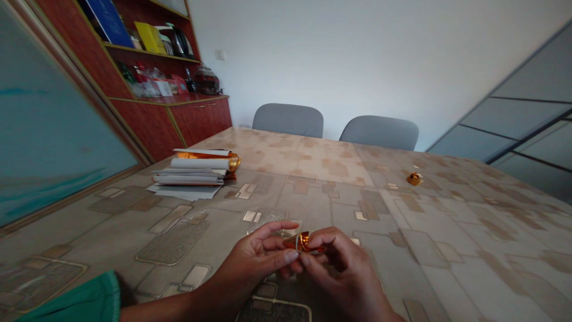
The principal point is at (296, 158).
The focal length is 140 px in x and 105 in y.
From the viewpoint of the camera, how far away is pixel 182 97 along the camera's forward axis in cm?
135.2

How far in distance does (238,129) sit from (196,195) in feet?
1.71

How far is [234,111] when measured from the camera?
169.8 cm

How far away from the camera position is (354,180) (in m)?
0.44

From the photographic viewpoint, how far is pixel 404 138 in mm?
754

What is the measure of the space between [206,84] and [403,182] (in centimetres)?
183.2

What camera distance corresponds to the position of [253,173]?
1.362ft

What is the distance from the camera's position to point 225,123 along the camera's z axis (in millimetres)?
1691

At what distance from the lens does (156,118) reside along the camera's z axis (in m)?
1.04

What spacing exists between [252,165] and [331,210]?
0.935 feet

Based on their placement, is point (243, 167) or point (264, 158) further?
point (264, 158)

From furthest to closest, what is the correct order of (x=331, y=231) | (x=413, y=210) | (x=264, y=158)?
(x=264, y=158) > (x=413, y=210) > (x=331, y=231)

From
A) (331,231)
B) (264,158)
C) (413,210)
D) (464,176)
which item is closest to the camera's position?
(331,231)

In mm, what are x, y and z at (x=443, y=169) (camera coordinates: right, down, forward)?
(609, 59, 584)

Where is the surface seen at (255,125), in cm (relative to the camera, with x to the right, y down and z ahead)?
(-24.1, -25.5, 81.3)

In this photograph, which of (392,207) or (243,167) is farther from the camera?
(243,167)

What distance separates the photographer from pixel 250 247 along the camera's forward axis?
0.19 meters

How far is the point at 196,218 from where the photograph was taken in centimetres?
27.3

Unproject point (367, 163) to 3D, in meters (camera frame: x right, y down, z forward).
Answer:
(0.278, 0.024, 0.555)

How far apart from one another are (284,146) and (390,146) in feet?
1.88

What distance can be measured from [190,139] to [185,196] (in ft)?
3.83

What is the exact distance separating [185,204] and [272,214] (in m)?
0.19

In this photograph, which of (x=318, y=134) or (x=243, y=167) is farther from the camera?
(x=318, y=134)
